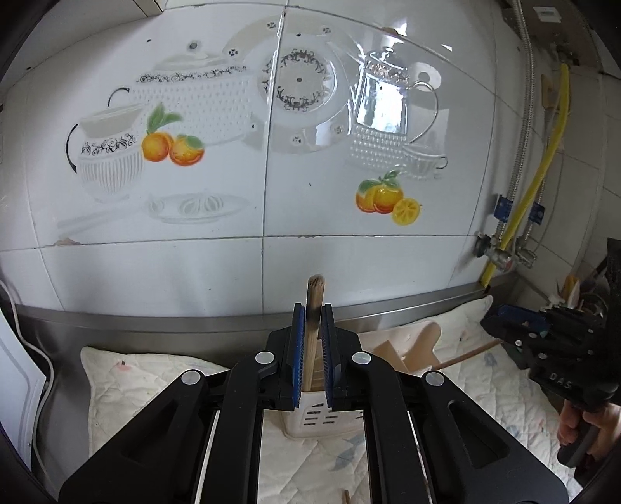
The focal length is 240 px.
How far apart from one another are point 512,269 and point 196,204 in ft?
2.25

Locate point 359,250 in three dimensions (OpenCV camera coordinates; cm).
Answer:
(5.7, 0.0, 29.2)

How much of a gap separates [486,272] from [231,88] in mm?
541

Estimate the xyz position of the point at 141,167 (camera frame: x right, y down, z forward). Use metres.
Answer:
(-0.164, -0.079, 0.175)

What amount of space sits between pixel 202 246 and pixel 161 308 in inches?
4.31

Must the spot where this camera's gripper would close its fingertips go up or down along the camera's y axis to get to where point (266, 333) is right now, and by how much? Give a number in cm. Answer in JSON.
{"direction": "down", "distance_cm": 7.0}

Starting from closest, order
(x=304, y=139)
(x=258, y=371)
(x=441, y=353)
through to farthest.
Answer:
(x=258, y=371) < (x=304, y=139) < (x=441, y=353)

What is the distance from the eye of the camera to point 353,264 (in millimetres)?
300

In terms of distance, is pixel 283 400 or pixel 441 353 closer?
pixel 283 400

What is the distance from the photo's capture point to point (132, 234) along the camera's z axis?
0.660 ft

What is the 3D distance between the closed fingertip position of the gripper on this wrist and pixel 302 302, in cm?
17.9

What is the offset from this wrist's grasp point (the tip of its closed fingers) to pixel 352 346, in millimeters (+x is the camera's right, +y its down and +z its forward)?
(16, 3, -42)

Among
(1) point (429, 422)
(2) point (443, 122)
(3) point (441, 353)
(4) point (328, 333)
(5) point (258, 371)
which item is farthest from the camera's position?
(3) point (441, 353)

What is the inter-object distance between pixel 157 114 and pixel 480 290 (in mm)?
589

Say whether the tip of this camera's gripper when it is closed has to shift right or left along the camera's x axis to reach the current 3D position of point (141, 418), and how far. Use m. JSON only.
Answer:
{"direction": "left", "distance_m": 0.049}

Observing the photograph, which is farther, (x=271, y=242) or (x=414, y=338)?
(x=414, y=338)

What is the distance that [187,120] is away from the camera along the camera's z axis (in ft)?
0.56

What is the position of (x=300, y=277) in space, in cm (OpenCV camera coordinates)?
(-1.4, 3.2, 28.7)

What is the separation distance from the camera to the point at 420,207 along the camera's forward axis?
289 mm

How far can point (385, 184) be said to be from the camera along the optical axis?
25.9 cm

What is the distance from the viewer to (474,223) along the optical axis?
337 millimetres

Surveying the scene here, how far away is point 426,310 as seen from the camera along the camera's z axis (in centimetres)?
36.3

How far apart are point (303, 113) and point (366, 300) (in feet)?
0.86

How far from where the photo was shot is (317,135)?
21.3 centimetres

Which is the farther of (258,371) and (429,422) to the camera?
(258,371)

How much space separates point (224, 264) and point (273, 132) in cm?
14.8

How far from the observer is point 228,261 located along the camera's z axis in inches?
9.83
